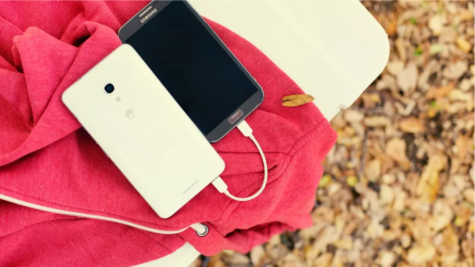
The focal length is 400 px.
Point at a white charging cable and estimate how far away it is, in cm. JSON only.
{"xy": [222, 183], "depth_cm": 39.5}
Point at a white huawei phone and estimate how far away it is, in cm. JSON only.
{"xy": [143, 131], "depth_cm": 37.7}
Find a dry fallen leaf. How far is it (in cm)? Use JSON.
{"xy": [431, 178], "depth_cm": 66.9}
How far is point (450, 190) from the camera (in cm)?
66.7
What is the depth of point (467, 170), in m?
0.67
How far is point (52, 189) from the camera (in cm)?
37.1
